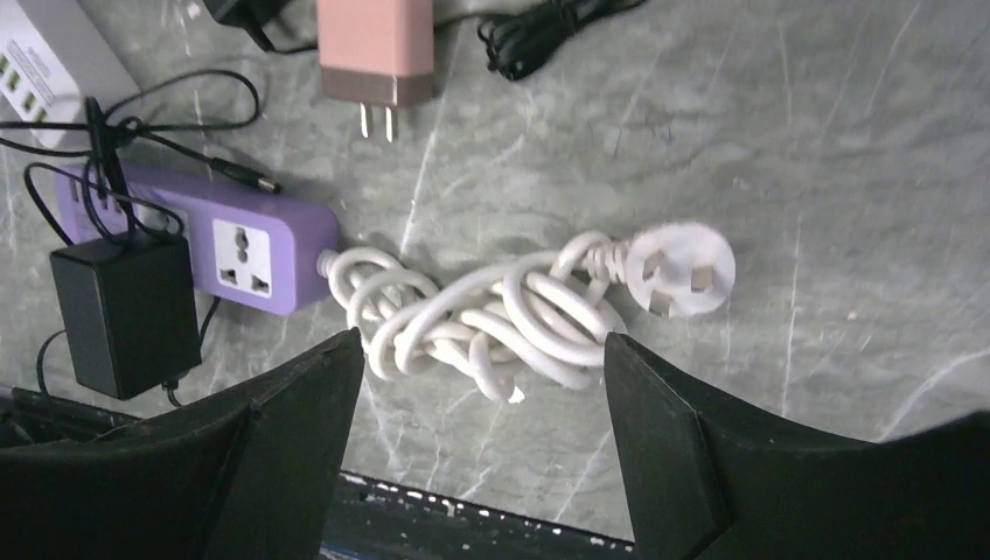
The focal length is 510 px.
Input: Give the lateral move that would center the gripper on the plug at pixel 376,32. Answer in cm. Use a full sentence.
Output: Laterally, the plug at pixel 376,32 lies away from the gripper tips by 4.2 cm to the left.
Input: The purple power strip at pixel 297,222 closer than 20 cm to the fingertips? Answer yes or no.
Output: Yes
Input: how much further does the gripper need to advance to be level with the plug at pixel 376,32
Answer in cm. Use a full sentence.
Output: In the gripper's forward direction, the gap from the tips to the plug at pixel 376,32 measures 10.6 cm.
